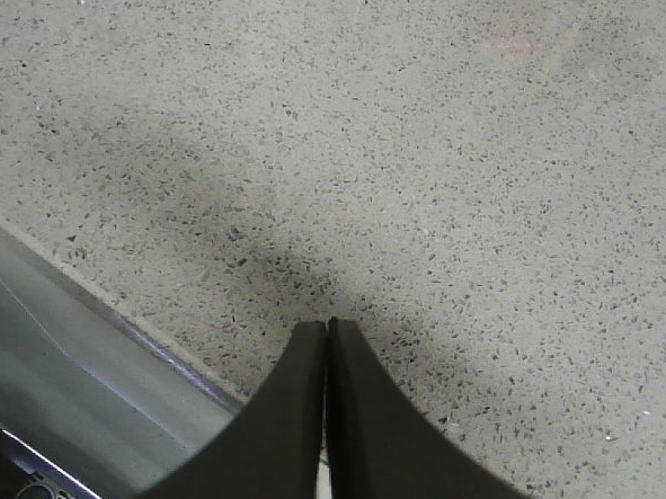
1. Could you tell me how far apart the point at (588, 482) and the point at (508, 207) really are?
~118 mm
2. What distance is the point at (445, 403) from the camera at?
~214 mm
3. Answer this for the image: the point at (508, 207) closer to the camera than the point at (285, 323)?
no
